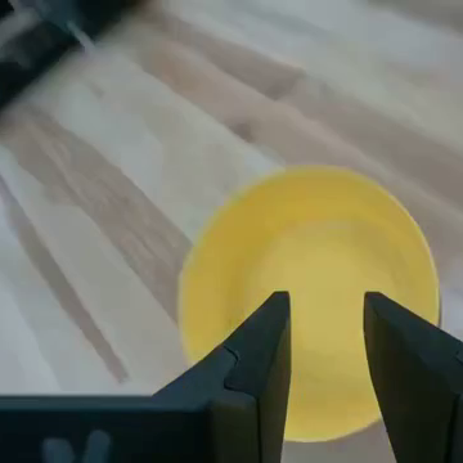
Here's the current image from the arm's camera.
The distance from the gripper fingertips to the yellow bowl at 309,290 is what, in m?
0.122 m.
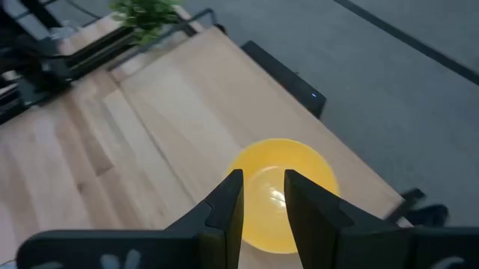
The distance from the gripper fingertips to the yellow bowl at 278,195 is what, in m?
0.184 m.
